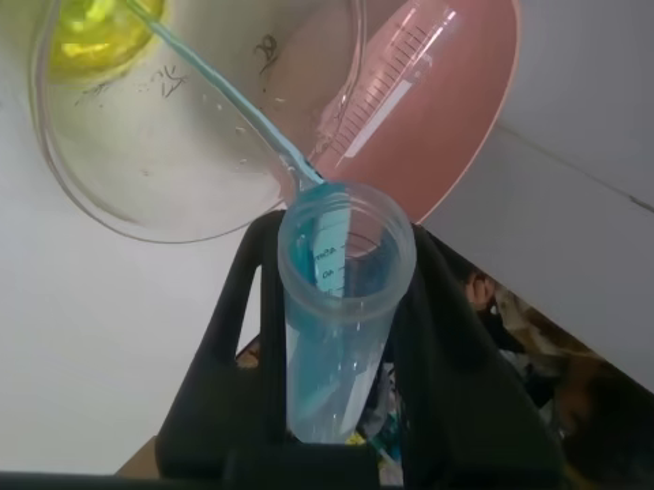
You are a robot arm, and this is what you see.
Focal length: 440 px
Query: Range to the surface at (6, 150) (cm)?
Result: about 16.3 centimetres
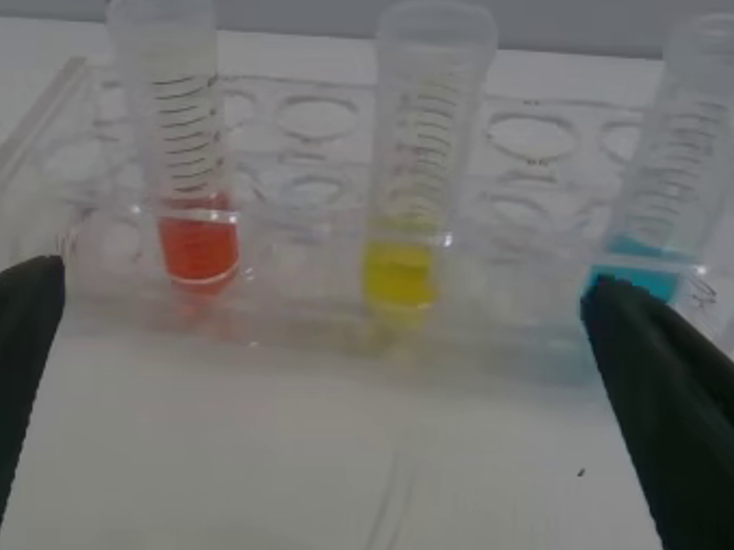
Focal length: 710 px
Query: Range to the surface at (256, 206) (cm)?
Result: about 23.1 centimetres
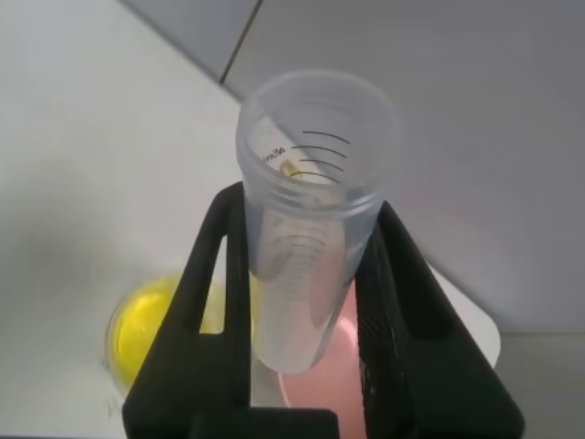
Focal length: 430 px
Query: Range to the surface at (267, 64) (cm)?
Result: about 34.4 centimetres
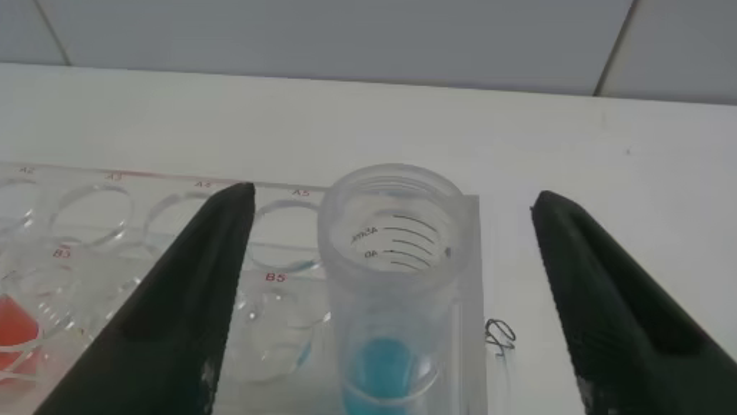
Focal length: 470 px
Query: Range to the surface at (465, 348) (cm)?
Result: about 20.2 centimetres
